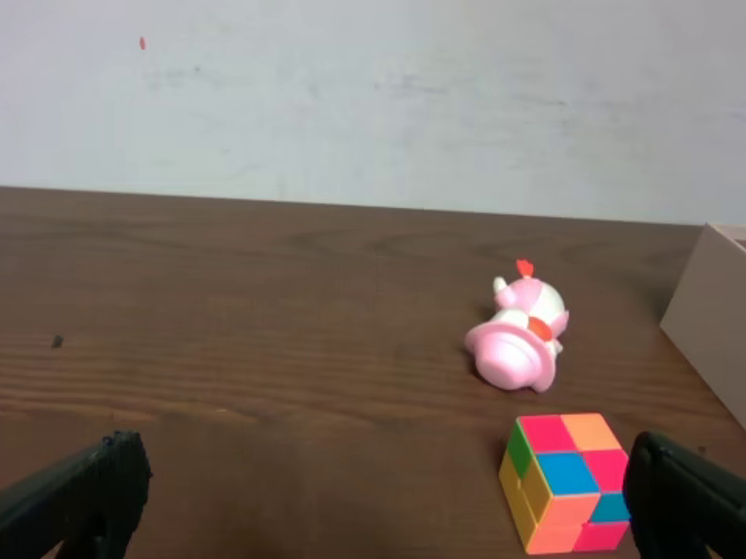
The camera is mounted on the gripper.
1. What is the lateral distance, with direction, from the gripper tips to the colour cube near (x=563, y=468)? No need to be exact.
right: 9 centimeters
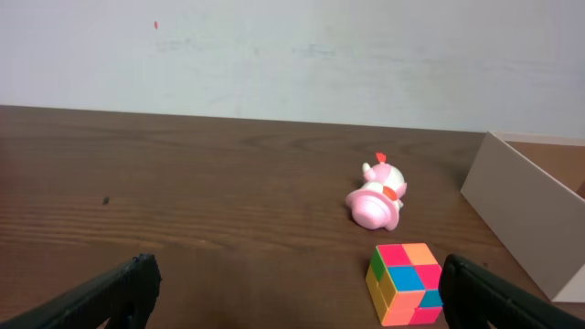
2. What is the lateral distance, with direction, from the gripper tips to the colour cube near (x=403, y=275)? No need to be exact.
right: 9 centimeters
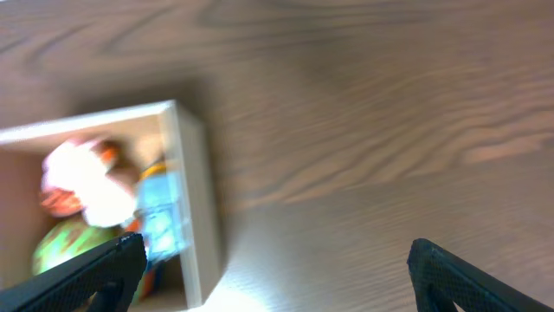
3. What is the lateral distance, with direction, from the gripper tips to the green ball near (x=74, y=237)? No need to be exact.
left: 21 centimeters
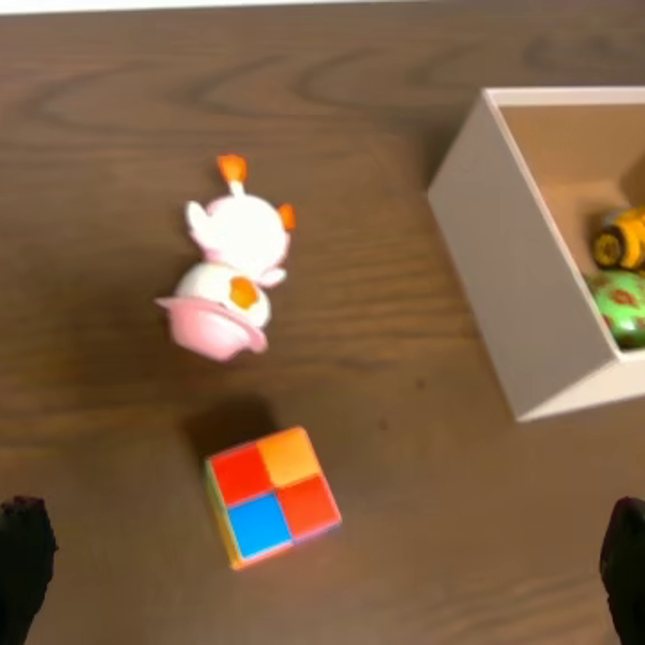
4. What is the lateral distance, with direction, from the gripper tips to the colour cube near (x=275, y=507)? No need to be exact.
left: 2 centimeters
